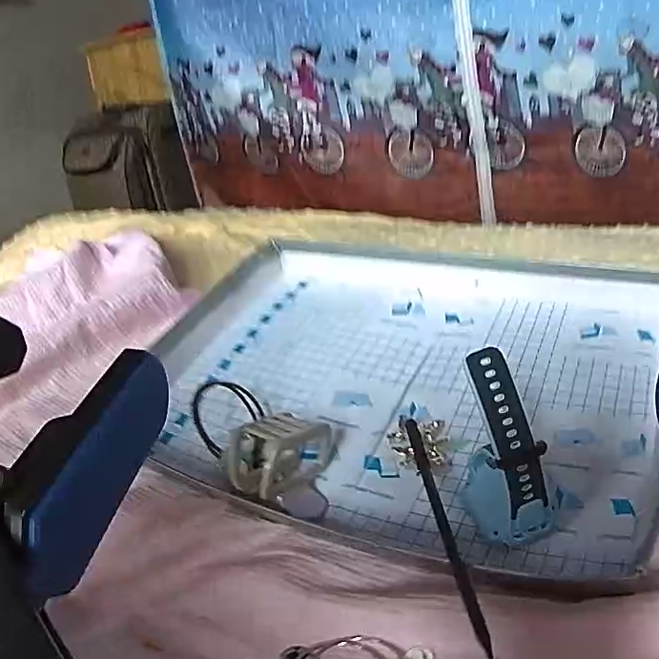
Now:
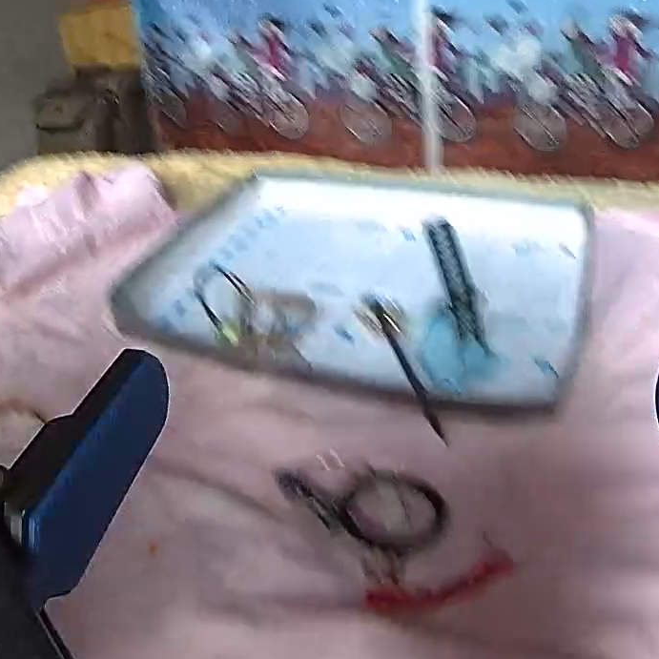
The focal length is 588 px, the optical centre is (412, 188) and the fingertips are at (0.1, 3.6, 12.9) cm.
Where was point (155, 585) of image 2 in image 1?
out of view
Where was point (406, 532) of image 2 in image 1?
out of view
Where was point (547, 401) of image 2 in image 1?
[627, 570]
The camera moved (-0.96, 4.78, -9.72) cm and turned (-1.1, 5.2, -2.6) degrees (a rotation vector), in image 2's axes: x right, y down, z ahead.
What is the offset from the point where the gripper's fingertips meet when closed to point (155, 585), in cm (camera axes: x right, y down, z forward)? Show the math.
In image 1: out of view, so can't triangulate
Depth by eye ≈ 20.1 cm
Right of the camera ≈ -11.6 cm
Down from the camera ≈ 17.8 cm
From the fingertips = (right, down, depth) - fingertips = (-11.6, 17.8, 20.1) - (0.1, 3.6, 12.9) = (-11.7, 14.2, 7.2) cm
If I closed now, would that point be between the fingertips? no
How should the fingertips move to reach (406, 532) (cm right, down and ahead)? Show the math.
In image 1: out of view, so can't triangulate
Depth by eye ≈ 25.7 cm
Right of the camera ≈ -0.3 cm
Down from the camera ≈ 17.2 cm
From the fingertips = (right, down, depth) - fingertips = (-0.3, 17.2, 25.7) - (0.1, 3.6, 12.9) = (-0.4, 13.6, 12.8) cm
If I closed now, would that point be between the fingertips? no
